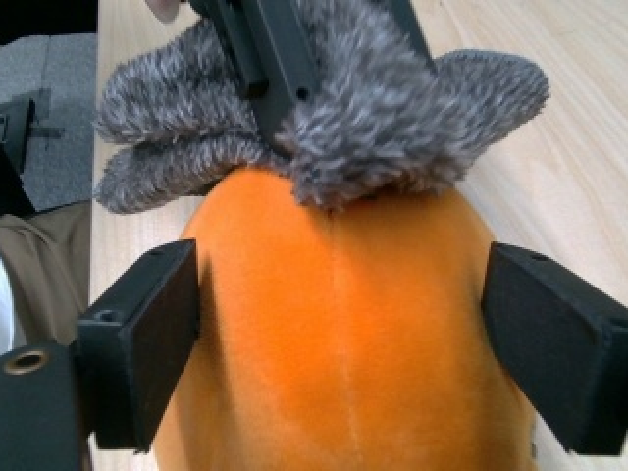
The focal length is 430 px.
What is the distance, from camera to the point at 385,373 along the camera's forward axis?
7.9 centimetres

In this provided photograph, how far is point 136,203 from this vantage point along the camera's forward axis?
5.34 inches

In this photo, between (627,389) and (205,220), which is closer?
(627,389)

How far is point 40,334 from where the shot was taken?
30.2cm

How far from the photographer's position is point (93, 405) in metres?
0.062

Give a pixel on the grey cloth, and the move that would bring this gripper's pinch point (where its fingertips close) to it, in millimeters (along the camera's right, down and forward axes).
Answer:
(373, 108), offset (7, -32, -27)

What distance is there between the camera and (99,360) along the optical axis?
60mm

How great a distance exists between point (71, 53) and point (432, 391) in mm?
1720

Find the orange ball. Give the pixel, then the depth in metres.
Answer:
(334, 295), 0.082 metres

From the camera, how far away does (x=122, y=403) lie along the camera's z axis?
62mm

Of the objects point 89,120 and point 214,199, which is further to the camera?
point 89,120

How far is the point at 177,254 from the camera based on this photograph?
0.084m

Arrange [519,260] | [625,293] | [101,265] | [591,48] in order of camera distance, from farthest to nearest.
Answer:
[591,48] > [101,265] > [625,293] > [519,260]

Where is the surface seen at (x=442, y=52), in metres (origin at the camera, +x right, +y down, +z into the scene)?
(0.088, -0.127, 0.297)

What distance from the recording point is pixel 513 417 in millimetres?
87

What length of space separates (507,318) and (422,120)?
0.140ft

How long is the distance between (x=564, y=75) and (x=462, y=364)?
0.267 m

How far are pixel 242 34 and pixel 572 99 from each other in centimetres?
24.9

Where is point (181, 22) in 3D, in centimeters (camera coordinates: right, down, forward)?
(-10.5, -16.8, 33.1)
